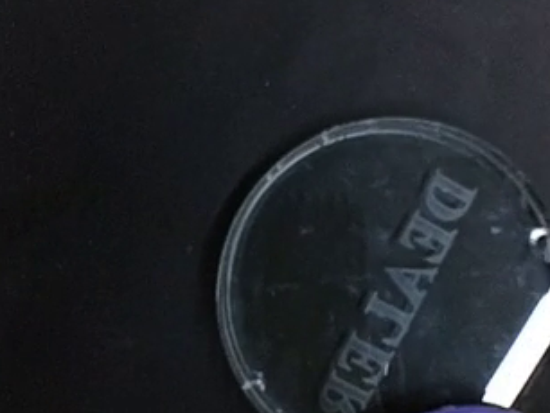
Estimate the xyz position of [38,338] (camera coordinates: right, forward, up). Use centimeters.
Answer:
(-4.5, 10.9, -2.4)

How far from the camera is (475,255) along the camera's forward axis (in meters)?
0.101

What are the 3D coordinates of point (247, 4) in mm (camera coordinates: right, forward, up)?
(-6, 111, 38)

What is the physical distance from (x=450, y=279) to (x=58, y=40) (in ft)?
0.283

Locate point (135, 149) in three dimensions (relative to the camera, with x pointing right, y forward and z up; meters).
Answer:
(-0.026, 0.110, 0.010)

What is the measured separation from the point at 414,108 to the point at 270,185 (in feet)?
0.096

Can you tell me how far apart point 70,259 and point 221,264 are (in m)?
0.029

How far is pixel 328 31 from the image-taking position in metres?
0.110

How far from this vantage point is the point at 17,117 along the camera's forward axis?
11.3cm

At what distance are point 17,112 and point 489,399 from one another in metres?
0.104

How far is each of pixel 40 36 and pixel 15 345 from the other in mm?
60

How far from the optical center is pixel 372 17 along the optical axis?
4.30 inches

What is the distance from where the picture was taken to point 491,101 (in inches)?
4.19

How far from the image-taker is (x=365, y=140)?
10.6 cm

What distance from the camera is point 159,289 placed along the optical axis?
10.8cm

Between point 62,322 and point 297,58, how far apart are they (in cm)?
6.5

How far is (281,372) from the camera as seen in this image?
10.4cm

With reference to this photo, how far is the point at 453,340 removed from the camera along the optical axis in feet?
0.331
